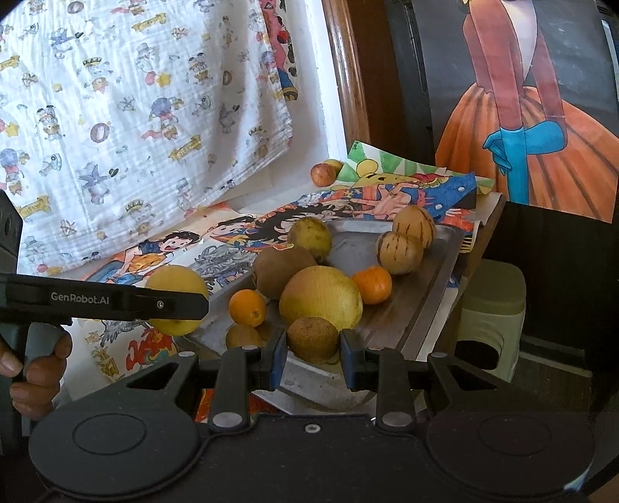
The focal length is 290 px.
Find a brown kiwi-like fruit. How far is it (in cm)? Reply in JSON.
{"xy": [280, 271], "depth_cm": 25.7}
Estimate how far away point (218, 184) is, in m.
0.555
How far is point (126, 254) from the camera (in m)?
0.457
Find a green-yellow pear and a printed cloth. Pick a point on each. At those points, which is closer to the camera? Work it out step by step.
Green-yellow pear: pixel (311, 236), depth ≈ 31.3 cm
Printed cloth: pixel (135, 97), depth ≈ 37.1 cm
Compare the depths: 31.3 < 37.1
Closer: green-yellow pear
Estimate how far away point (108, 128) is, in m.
0.353
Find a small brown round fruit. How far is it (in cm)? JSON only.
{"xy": [312, 340], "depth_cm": 12.1}
